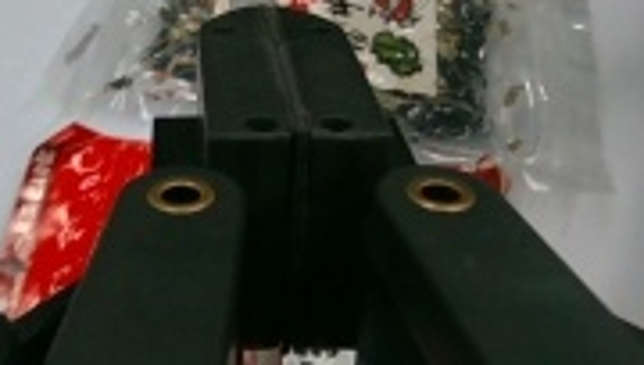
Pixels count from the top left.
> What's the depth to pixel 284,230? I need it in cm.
8.9 cm
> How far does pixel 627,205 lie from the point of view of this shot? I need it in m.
0.382 m
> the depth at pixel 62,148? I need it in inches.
13.7 in
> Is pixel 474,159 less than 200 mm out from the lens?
nope
